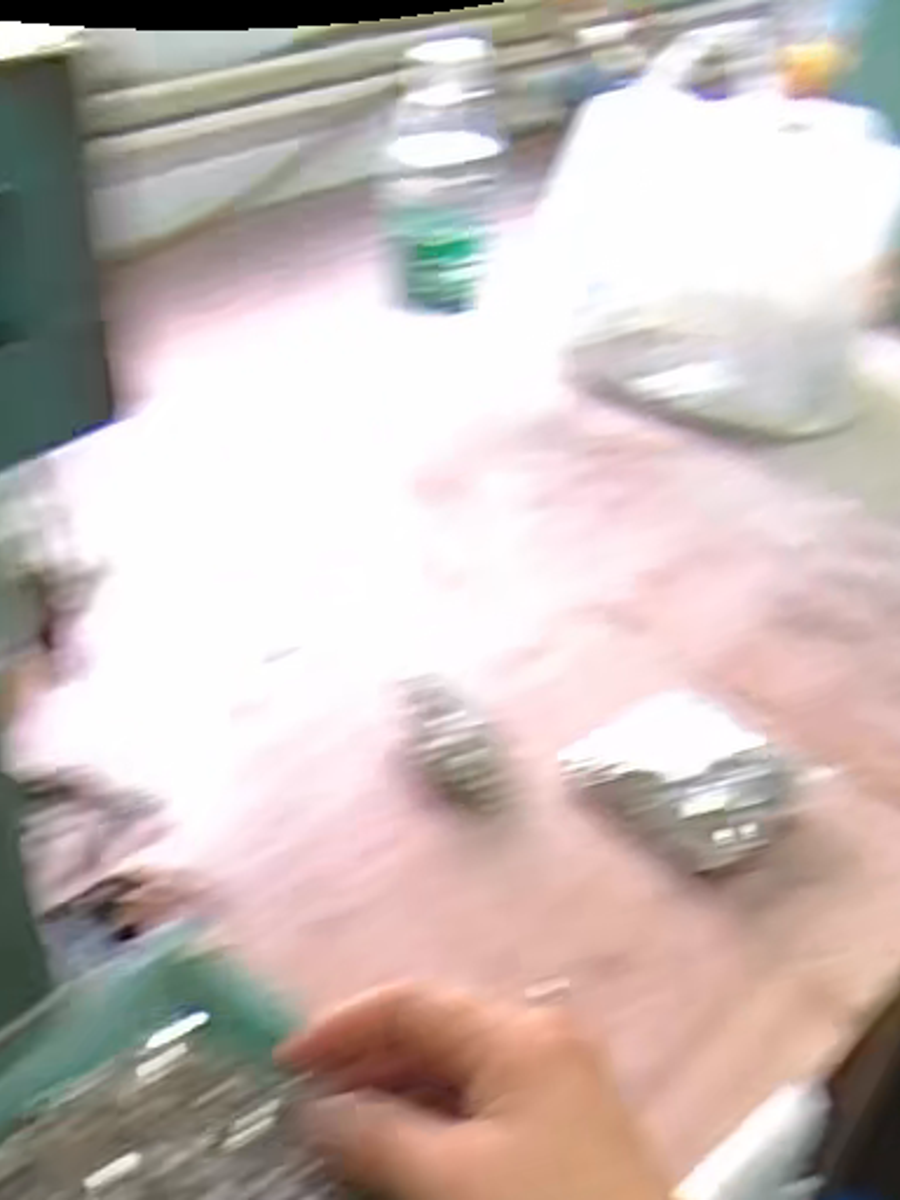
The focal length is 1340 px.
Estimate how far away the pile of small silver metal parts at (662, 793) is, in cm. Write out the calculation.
Edge pixels: (598, 726), (768, 847)
Physical size ≈ 10.0 cm
Size in the image = √((768 − 598)² + (847 − 726)²) = 209 px
Depth = focal length × physical size / size in the image = 1340 × 10.0 / 209 = 64.1 cm
